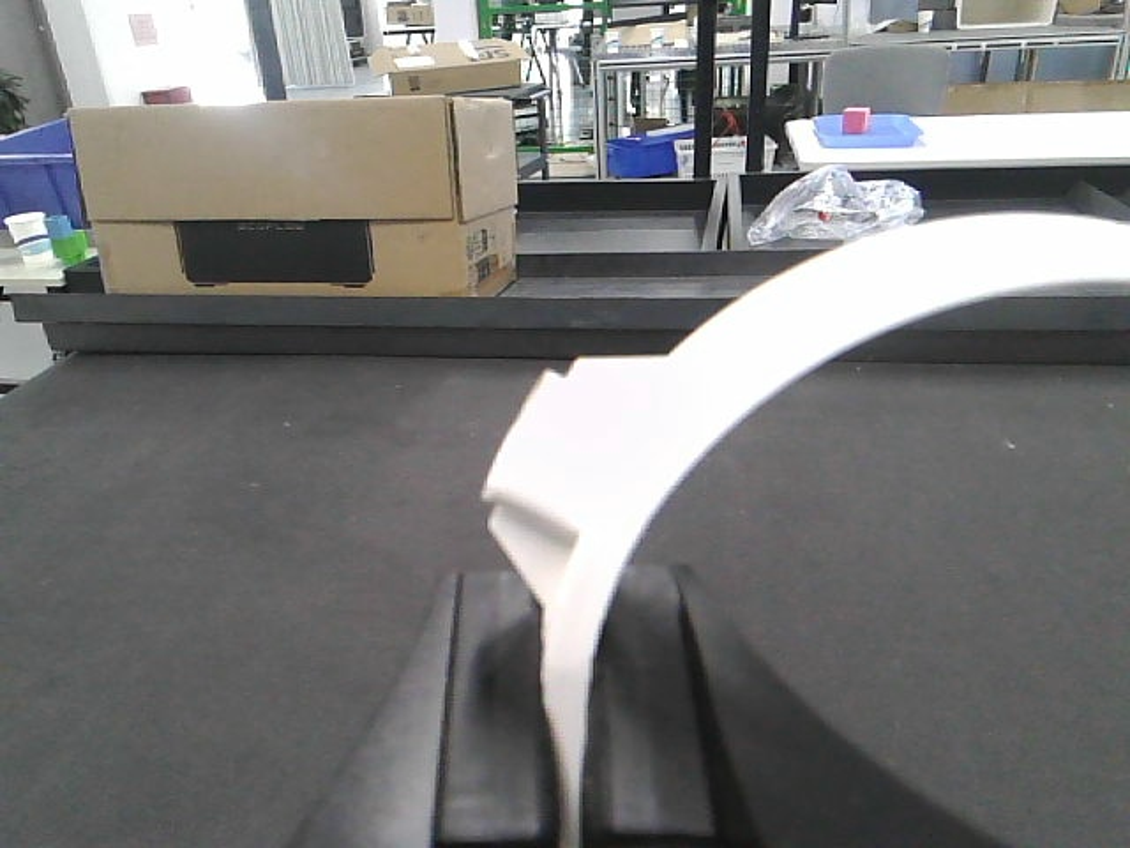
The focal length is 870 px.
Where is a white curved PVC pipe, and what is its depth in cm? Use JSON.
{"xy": [602, 442], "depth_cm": 10.1}
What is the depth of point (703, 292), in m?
1.15
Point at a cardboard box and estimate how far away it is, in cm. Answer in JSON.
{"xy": [366, 195], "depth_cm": 98.6}
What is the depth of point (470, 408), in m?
0.91
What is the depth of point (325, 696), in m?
0.56
